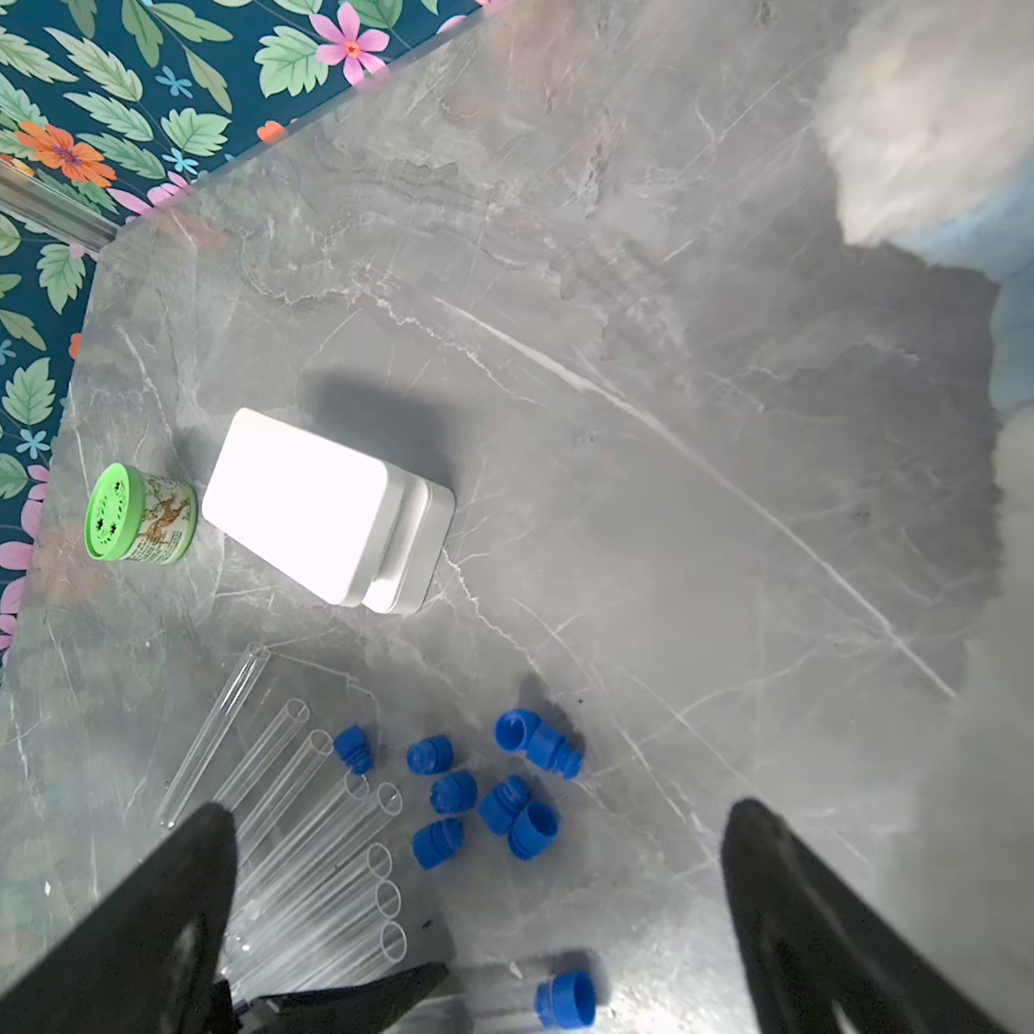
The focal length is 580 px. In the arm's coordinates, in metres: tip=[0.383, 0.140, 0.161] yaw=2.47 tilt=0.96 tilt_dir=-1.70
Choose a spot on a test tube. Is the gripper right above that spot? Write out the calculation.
Test tube: at (255, 658)
Where the gripper would land: (710, 767)
Gap right in the image ≈ -0.272 m
Gap up in the image ≈ 0.045 m
Image right, in the arm's axes = (cos(yaw), sin(yaw)) = (cos(2.47), sin(2.47)) = (-0.783, 0.622)
Image up, in the arm's axes = (-sin(yaw), cos(yaw)) = (-0.622, -0.783)
Move = gap right × image right + gap up × image up = -0.272 × (-0.783, 0.622) + 0.045 × (-0.622, -0.783) = (0.185, -0.204) m
New position = tip + move = (0.383, 0.140) + (0.185, -0.204) = (0.568, -0.064) m
Length of the move = √(0.185² + (-0.204)²) = 0.275 m
Lined up (within 0.02 m)? 0.275 ≥ 0.02, so no
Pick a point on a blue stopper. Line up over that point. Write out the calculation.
Blue stopper: at (439, 842)
Where the gripper would land: (710, 767)
Gap right in the image ≈ -0.115 m
Gap up in the image ≈ -0.035 m
Image right, in the arm's axes = (cos(yaw), sin(yaw)) = (cos(2.47), sin(2.47)) = (-0.783, 0.622)
Image up, in the arm's axes = (-sin(yaw), cos(yaw)) = (-0.622, -0.783)
Move = gap right × image right + gap up × image up = -0.115 × (-0.783, 0.622) + (-0.035) × (-0.622, -0.783) = (0.112, -0.044) m
New position = tip + move = (0.383, 0.140) + (0.112, -0.044) = (0.495, 0.096) m
Length of the move = √(0.112² + (-0.044)²) = 0.120 m
Lined up already (within 0.02 m)? 0.120 ≥ 0.02, so no
